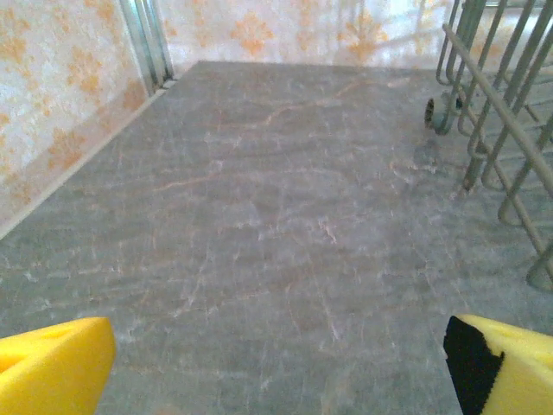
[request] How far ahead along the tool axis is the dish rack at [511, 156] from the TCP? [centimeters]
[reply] About 18.6cm, forward only.
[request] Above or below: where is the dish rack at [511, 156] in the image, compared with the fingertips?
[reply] In the image, the dish rack at [511, 156] is above the fingertips.
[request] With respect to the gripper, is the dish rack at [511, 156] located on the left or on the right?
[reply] Going by the photo, right.
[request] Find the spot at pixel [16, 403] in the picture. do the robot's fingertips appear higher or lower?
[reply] In the picture, the robot's fingertips appear higher than the spot at pixel [16, 403].
